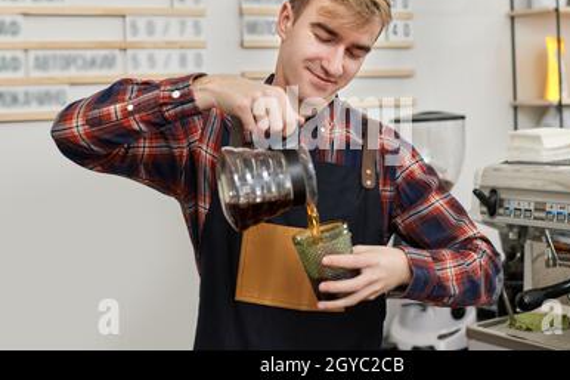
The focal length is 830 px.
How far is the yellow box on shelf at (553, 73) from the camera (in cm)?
338.9
